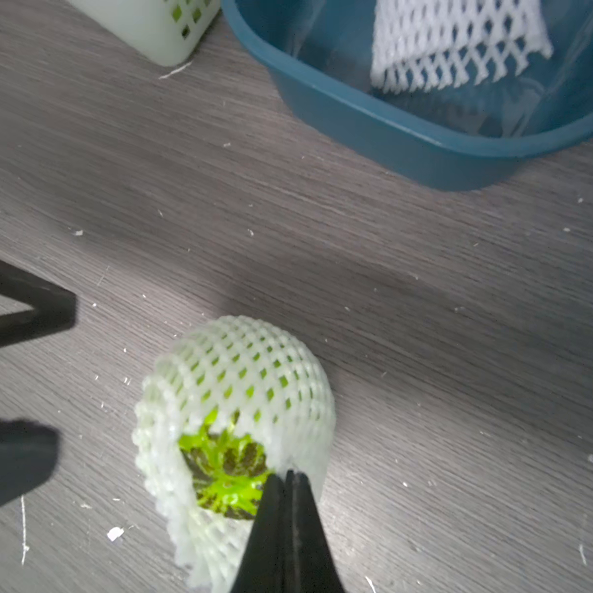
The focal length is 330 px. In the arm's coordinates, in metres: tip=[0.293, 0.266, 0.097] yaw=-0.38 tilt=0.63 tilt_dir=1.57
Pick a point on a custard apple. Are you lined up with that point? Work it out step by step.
Custard apple: pixel (229, 472)
Spot straight below the gripper: (307, 464)
Offset right in the picture ≈ -0.024 m
Offset up in the picture ≈ 0.000 m
Picture right, in the arm's axes = (cos(yaw), sin(yaw)) = (cos(-0.38), sin(-0.38)) = (0.929, -0.371)
Picture up, in the arm's axes = (-sin(yaw), cos(yaw)) = (0.371, 0.929)
Move = offset right × picture right + offset up × picture up = -0.024 × (0.929, -0.371) + 0.000 × (0.371, 0.929) = (-0.022, 0.009) m
Goal = tip + move = (0.293, 0.266) + (-0.022, 0.009) = (0.271, 0.275) m
Length of the move = √((-0.022)² + 0.009²) = 0.024 m
Lined up (within 0.02 m)? 0.024 ≥ 0.02, so no
